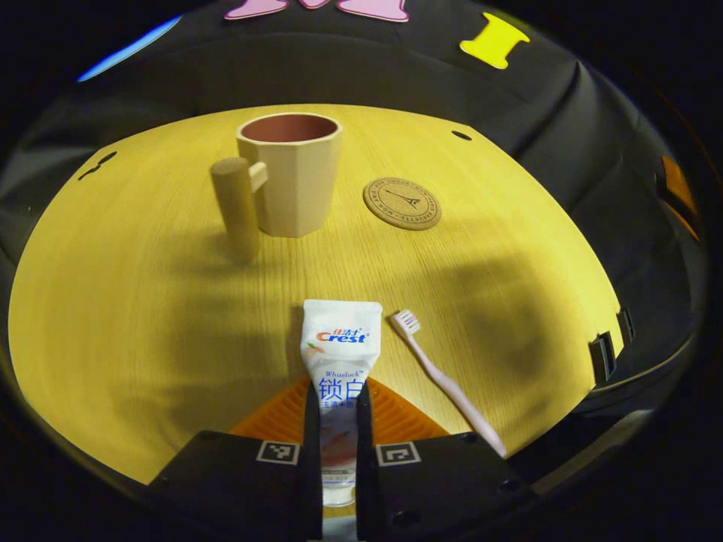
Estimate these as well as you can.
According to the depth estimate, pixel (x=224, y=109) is 349 millimeters from the camera.
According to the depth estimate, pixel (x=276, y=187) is 147 millimeters from the camera.
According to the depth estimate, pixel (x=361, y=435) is 80 millimeters from the camera.
